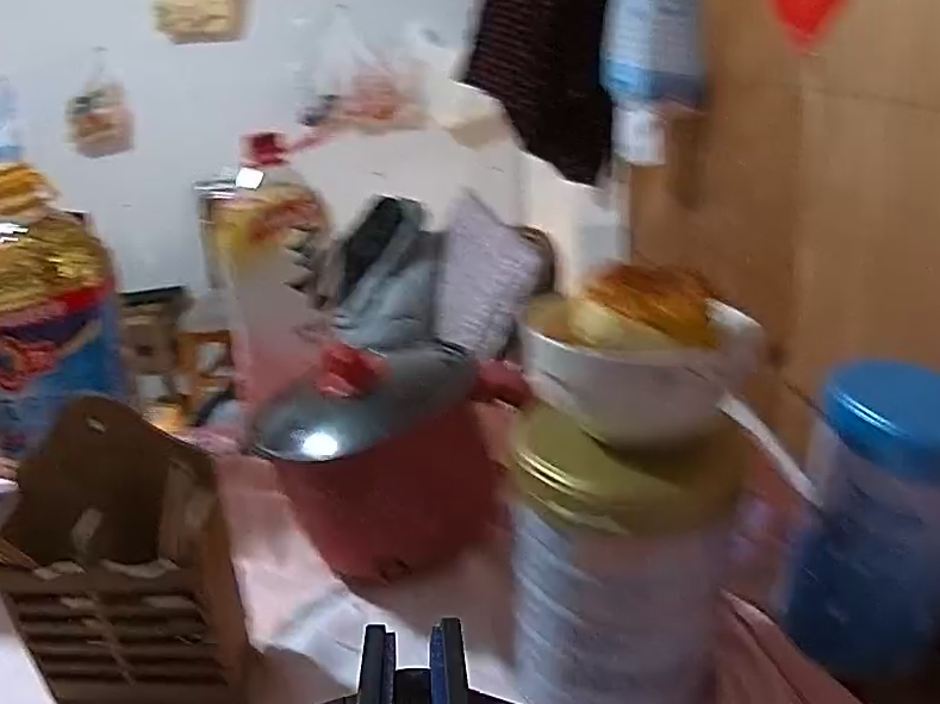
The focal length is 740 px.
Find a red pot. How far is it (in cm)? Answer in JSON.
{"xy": [390, 479], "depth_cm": 48.0}
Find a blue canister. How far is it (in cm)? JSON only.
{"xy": [913, 453], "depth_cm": 32.7}
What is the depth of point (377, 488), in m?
0.483
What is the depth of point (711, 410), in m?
0.327
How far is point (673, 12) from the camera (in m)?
0.740
